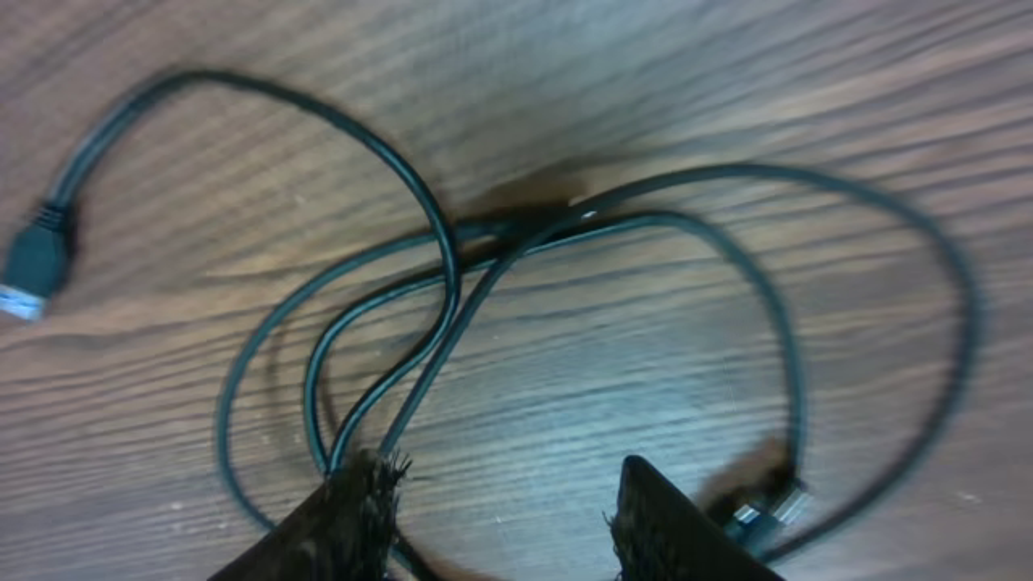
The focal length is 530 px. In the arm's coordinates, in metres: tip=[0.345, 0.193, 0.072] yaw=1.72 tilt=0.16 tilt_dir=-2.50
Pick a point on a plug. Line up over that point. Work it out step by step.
Plug: at (37, 267)
Spot straight below the gripper: (531, 325)
Gap right in the picture ≈ -0.170 m
Gap up in the picture ≈ 0.015 m
Picture right, in the arm's axes = (cos(yaw), sin(yaw)) = (cos(1.72), sin(1.72)) = (-0.149, 0.989)
Picture up, in the arm's axes = (-sin(yaw), cos(yaw)) = (-0.989, -0.149)
Move = gap right · picture right + gap up · picture up = -0.170 · (-0.149, 0.989) + 0.015 · (-0.989, -0.149) = (0.010, -0.170) m
New position = tip + move = (0.345, 0.193) + (0.010, -0.170) = (0.355, 0.023) m
Distance to move = √(0.010² + (-0.170)²) = 0.170 m
Lined up to begin with (within 0.02 m)? 0.170 ≥ 0.02, so no
